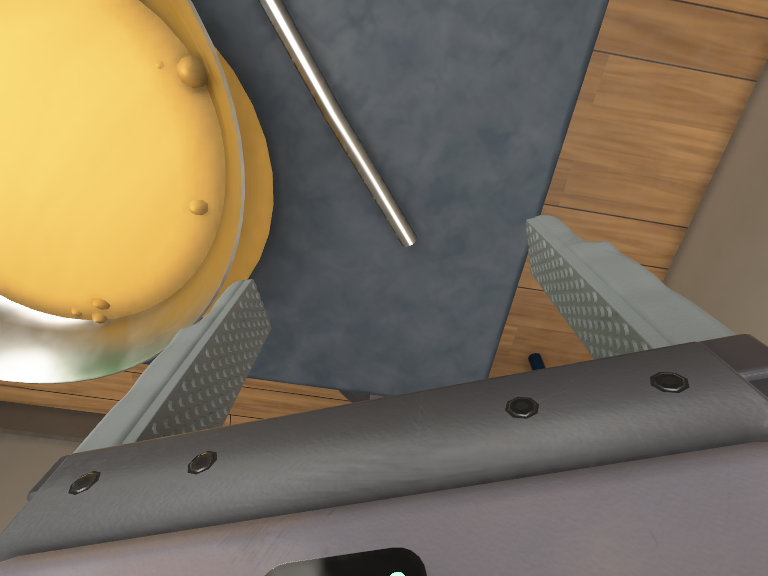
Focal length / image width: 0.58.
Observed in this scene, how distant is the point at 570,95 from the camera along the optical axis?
0.47 m

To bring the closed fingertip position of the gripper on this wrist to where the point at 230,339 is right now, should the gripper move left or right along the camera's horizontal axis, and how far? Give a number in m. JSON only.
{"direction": "left", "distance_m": 0.056}

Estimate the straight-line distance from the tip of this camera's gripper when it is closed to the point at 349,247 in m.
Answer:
0.36

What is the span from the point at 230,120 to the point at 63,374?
330mm

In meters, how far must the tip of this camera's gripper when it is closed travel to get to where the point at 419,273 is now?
0.37

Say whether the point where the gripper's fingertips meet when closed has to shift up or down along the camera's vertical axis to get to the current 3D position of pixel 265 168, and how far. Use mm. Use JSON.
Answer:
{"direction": "up", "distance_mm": 120}

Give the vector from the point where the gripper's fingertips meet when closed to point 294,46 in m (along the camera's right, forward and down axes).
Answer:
(-0.087, 0.241, -0.222)

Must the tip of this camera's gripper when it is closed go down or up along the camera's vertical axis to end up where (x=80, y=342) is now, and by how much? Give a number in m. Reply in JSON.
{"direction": "down", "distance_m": 0.065}

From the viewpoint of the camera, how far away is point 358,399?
4.057ft

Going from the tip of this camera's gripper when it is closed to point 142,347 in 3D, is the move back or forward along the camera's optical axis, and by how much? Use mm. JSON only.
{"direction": "forward", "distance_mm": 289}

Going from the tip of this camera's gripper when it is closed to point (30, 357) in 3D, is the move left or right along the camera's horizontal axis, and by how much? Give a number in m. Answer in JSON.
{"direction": "left", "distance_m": 0.386}

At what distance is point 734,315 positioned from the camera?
3.615 ft

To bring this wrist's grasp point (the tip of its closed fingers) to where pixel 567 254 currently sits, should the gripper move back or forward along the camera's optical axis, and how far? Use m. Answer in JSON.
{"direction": "back", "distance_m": 0.049}

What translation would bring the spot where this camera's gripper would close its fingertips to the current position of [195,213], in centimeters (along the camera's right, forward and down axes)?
(-19.1, 26.6, -6.9)

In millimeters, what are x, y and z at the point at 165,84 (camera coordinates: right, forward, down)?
(-198, 411, -184)

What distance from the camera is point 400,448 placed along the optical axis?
0.07m

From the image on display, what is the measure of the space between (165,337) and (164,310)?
0.140ft

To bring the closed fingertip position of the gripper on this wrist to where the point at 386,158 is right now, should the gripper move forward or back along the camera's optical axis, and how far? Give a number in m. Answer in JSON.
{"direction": "forward", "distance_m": 0.308}

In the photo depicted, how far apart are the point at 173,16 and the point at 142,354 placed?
0.32 meters

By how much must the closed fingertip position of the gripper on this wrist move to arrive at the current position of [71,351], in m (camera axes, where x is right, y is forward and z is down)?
(-0.346, 0.312, 0.074)
